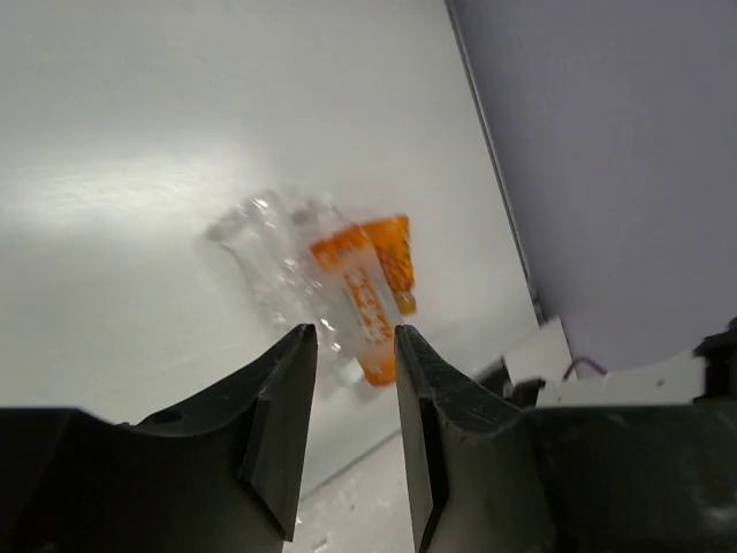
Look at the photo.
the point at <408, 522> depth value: 0.53 meters
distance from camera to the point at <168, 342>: 0.39 meters
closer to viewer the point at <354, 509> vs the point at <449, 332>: the point at <354, 509>
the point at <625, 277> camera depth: 0.72 meters
